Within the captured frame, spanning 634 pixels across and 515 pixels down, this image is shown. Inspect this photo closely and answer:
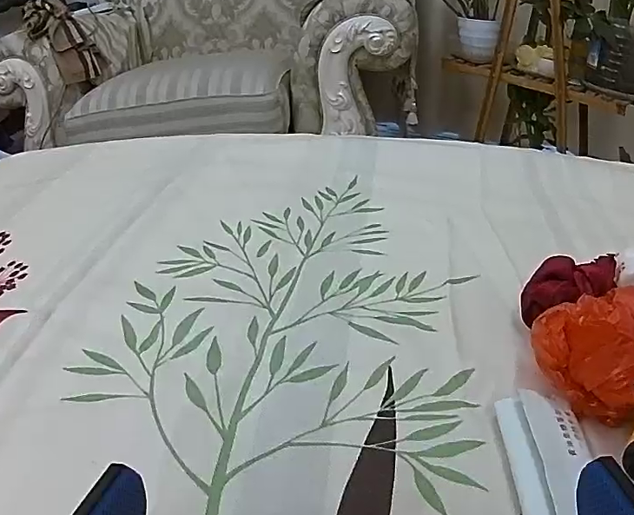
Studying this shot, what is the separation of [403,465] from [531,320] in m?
0.097

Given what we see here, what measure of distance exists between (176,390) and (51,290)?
0.121 metres

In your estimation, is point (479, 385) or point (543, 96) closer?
point (479, 385)

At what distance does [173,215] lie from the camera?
1.134 feet

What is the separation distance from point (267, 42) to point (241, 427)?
70.03 inches

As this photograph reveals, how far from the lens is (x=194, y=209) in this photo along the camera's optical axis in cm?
35.1

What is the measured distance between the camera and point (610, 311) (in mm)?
172

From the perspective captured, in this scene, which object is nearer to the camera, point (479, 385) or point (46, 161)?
point (479, 385)

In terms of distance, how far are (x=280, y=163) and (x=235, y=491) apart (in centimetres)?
29.4

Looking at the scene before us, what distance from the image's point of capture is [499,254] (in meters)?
0.288

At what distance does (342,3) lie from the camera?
1.233m

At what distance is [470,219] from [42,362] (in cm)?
25.8

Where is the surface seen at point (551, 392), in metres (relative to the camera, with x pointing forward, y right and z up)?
(0.194, 0.094, -0.053)

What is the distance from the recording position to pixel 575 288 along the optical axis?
0.705ft

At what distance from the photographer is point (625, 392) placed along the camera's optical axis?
0.162 metres

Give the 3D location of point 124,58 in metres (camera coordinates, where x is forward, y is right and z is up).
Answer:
(1.637, -0.653, 0.683)

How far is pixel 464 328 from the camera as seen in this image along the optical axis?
23.3cm

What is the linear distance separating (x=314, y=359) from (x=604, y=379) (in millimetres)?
116

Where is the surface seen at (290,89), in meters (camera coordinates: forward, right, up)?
(1.358, -0.074, 0.445)

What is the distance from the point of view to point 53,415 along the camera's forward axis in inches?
7.65

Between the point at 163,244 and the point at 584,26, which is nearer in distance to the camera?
the point at 163,244

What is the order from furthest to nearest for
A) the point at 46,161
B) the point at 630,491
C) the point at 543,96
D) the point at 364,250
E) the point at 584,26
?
the point at 543,96 > the point at 584,26 > the point at 46,161 > the point at 364,250 > the point at 630,491

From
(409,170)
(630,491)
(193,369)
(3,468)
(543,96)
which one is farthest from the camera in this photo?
(543,96)
